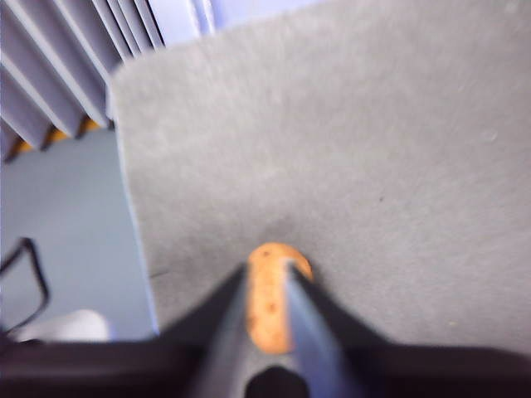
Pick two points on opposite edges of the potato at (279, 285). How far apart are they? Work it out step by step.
Actual size ≈ 9.0 cm
Edge pixels: (277, 353), (281, 243)
Size in the image = √((281 − 277)² + (353 − 243)²) = 110 px
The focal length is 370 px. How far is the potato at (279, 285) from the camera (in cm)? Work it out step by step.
Depth = focal length × actual size / size in the image = 370 × 9.0 / 110 = 30.3 cm
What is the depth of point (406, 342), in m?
0.319
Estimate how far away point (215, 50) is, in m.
0.523
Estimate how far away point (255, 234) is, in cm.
38.1
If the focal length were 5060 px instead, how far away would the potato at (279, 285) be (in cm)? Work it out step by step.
Depth = focal length × actual size / size in the image = 5060 × 9.0 / 110 = 414.0 cm
